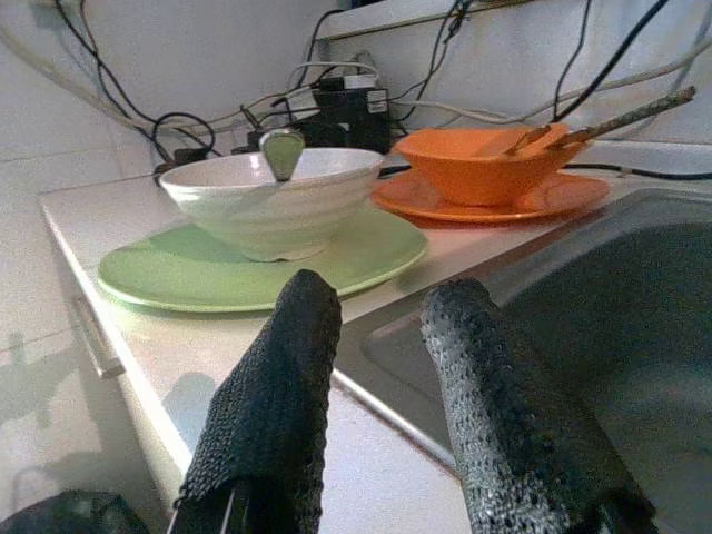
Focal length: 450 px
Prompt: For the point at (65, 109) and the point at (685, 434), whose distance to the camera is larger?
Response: The point at (65, 109) is deeper.

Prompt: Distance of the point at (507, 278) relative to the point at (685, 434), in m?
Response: approx 0.238 metres

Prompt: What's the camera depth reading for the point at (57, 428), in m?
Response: 0.803 metres.

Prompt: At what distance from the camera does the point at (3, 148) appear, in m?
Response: The point at (3, 148) sits about 0.641 metres away.

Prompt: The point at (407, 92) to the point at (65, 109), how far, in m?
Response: 0.530 metres

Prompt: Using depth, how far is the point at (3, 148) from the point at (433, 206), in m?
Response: Roughly 0.628 metres.

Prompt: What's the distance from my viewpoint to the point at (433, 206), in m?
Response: It's 0.434 metres away.

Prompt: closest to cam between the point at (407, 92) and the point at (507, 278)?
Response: The point at (507, 278), I think.

